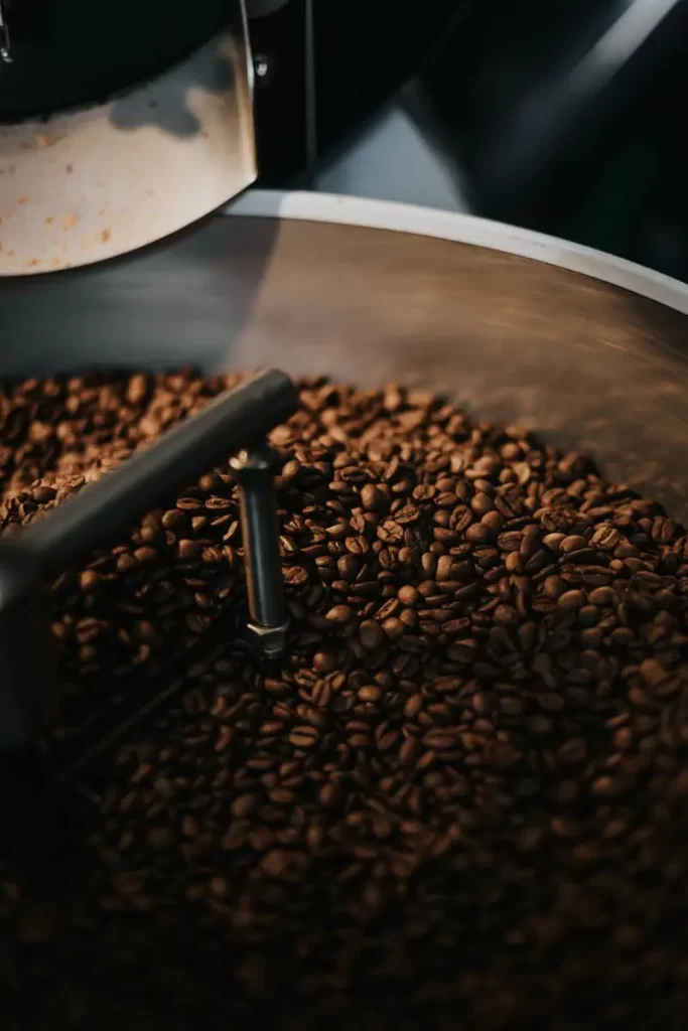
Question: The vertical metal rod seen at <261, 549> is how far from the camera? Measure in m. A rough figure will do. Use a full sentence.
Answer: Relative to the camera, the vertical metal rod seen at <261, 549> sits at a depth of 0.58 m.

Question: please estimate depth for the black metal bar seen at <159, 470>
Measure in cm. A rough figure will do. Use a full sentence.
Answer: The depth of the black metal bar seen at <159, 470> is 51 cm.

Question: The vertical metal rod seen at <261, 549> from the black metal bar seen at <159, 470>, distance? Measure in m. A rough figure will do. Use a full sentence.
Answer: The straight-line distance between the vertical metal rod seen at <261, 549> and the black metal bar seen at <159, 470> is 0.08 m.

